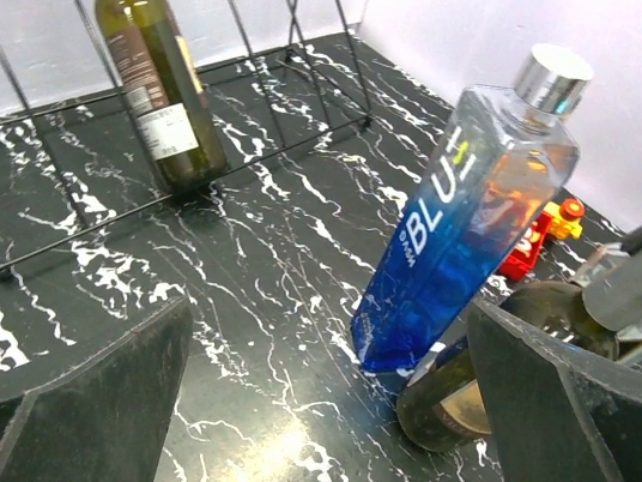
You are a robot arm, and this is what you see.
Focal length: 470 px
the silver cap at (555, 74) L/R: Right.
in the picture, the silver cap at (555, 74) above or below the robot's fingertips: Above.
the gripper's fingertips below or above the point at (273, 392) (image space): Above.
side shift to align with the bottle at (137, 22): Left by 18.9 centimetres.
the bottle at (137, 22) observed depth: 44.5 centimetres.
